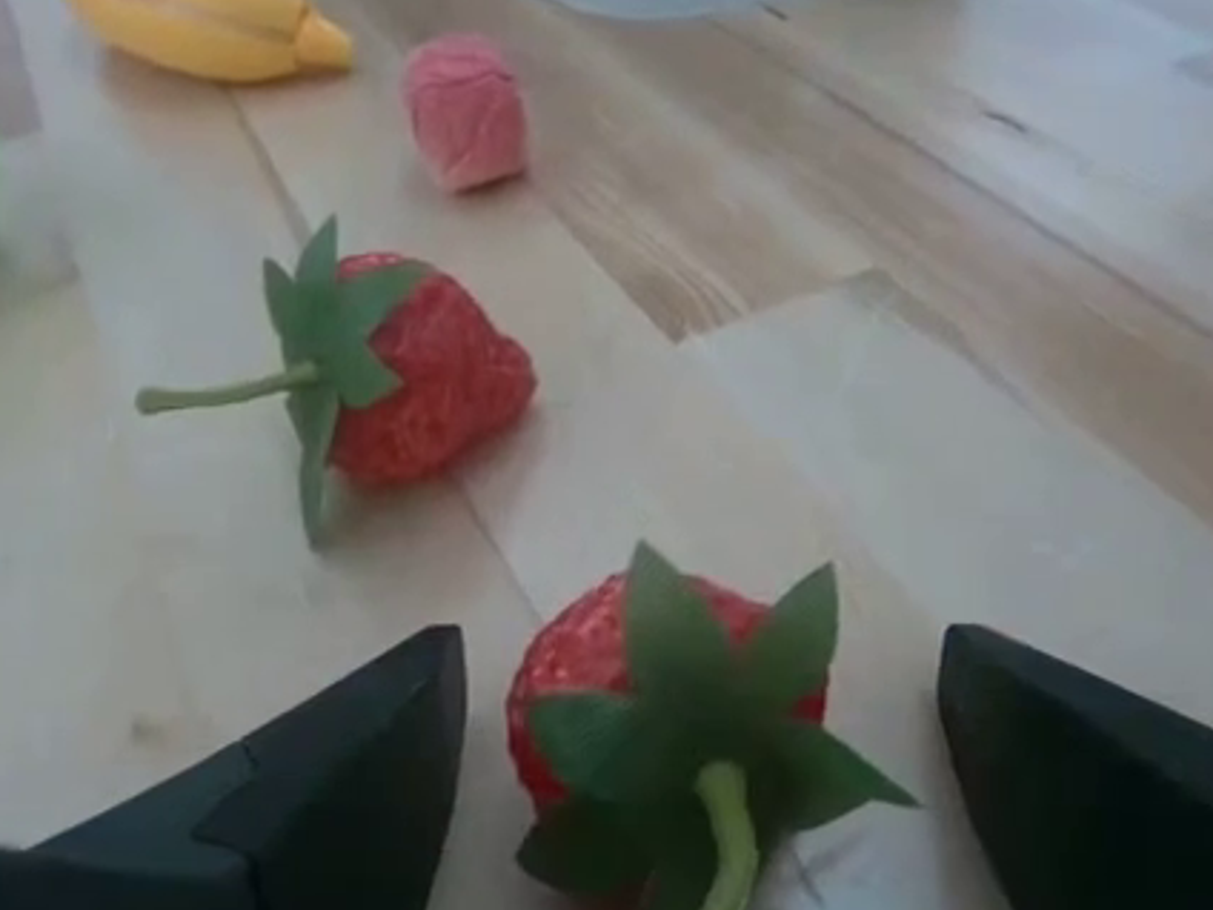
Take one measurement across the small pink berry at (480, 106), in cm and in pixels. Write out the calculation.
True size ≈ 2.2 cm
Edges: (409, 127), (519, 95)
Size in pixels = √((519 − 409)² + (127 − 95)²) = 115 px
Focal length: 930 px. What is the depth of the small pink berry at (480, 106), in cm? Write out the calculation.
Distance = focal length × true size / size in pixels = 930 × 2.2 / 115 = 17.8 cm
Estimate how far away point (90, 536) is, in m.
0.135
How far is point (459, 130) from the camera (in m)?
0.179
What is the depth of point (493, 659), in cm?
11.9
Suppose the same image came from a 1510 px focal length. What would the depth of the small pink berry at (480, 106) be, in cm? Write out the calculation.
Distance = focal length × true size / size in pixels = 1510 × 2.2 / 115 = 28.9 cm
